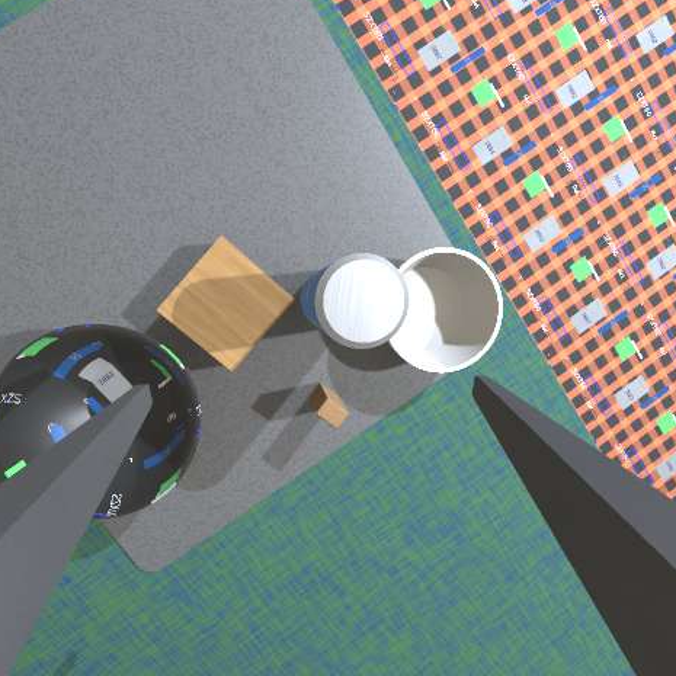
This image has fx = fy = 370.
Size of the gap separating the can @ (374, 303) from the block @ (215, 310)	6 millimetres
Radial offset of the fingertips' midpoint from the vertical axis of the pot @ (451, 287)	124 millimetres
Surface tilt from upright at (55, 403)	41°
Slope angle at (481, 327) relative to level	80°
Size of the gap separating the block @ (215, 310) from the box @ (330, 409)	68 millimetres
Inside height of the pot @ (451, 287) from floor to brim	40 millimetres
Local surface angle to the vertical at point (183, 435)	35°
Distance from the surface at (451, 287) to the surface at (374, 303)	165 millimetres
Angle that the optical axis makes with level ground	79°
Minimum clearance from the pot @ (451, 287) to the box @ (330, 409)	61 millimetres
